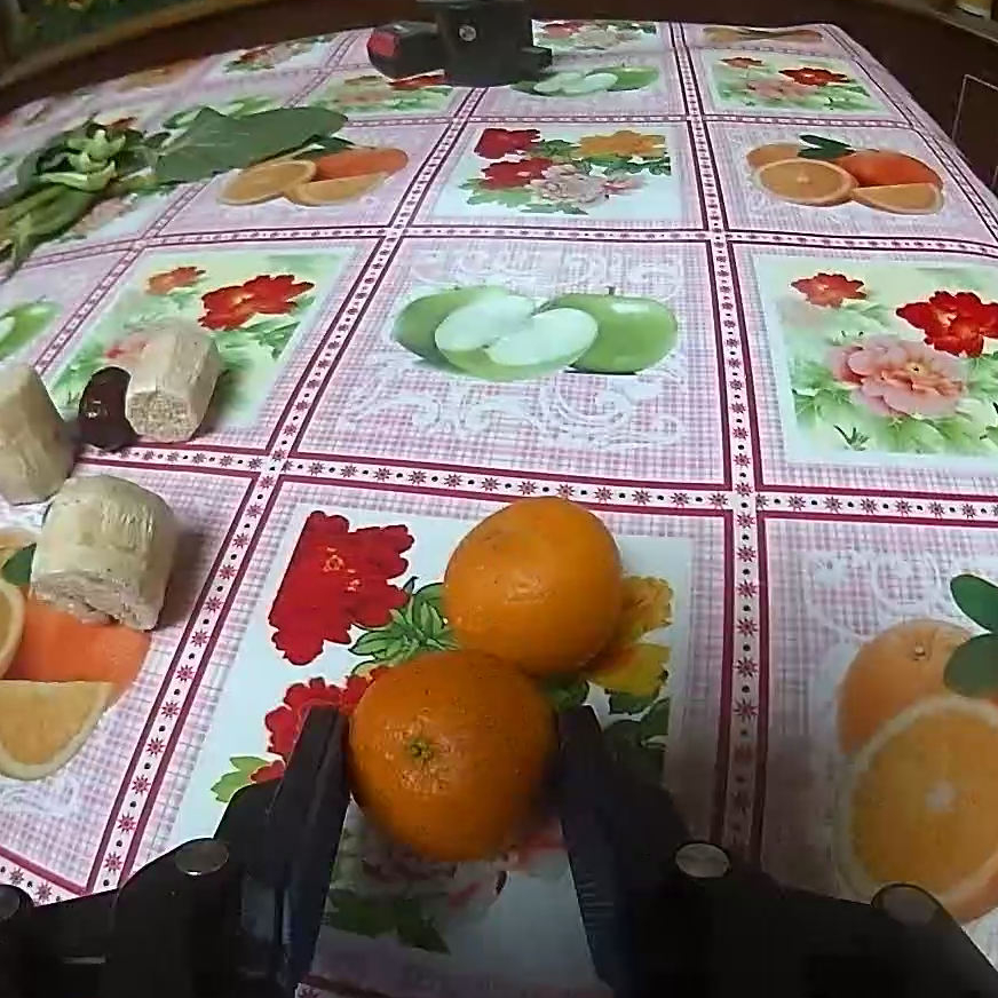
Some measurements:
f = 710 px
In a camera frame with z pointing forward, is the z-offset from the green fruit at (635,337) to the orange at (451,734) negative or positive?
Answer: negative
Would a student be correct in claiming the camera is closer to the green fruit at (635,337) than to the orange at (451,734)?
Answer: no
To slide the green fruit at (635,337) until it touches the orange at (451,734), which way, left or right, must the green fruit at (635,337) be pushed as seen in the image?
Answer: left
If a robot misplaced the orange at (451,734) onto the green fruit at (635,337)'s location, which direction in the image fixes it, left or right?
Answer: left
